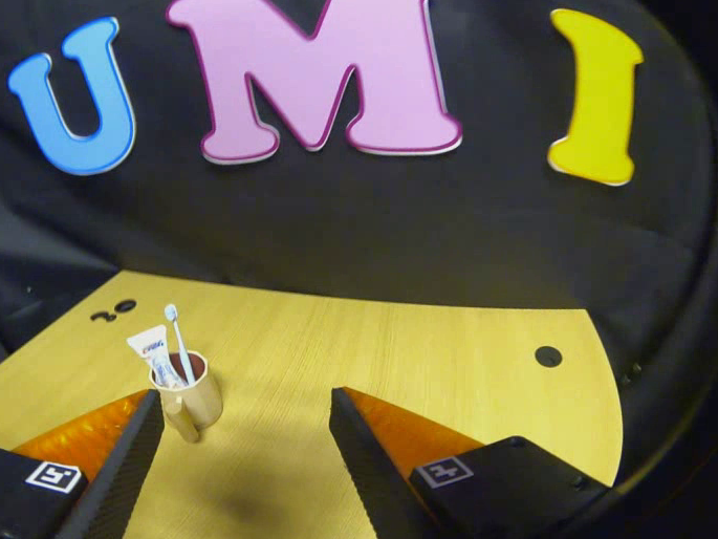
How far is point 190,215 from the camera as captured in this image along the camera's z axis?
0.524 metres

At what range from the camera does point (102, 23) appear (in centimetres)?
24.4

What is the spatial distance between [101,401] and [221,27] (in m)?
0.661

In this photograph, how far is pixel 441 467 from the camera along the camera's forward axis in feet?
0.271

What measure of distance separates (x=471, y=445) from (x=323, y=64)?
0.430 meters

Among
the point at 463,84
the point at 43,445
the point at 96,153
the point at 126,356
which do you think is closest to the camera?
the point at 43,445

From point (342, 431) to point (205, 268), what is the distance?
0.605 metres

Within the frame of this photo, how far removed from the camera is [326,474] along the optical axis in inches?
13.76

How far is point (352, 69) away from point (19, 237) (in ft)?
2.905

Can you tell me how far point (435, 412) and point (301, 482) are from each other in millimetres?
209

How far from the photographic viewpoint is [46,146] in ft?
1.237

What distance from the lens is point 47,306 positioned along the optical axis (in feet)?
2.128

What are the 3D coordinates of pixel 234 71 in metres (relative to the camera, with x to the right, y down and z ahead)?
(-0.137, -0.288, 0.339)

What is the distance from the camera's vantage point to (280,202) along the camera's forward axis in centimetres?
49.9

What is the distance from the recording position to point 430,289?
620mm

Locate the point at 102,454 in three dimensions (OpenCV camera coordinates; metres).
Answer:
(-0.072, 0.071, 0.068)

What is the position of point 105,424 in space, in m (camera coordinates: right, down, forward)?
(-0.085, 0.069, 0.085)

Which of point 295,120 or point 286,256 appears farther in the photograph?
point 286,256

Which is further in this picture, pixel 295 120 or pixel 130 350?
pixel 130 350

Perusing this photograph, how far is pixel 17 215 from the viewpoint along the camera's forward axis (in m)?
0.476

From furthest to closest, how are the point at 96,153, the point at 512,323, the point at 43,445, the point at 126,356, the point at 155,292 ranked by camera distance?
the point at 155,292
the point at 512,323
the point at 126,356
the point at 96,153
the point at 43,445

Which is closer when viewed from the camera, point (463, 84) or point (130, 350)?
point (463, 84)

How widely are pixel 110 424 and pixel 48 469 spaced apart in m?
0.042
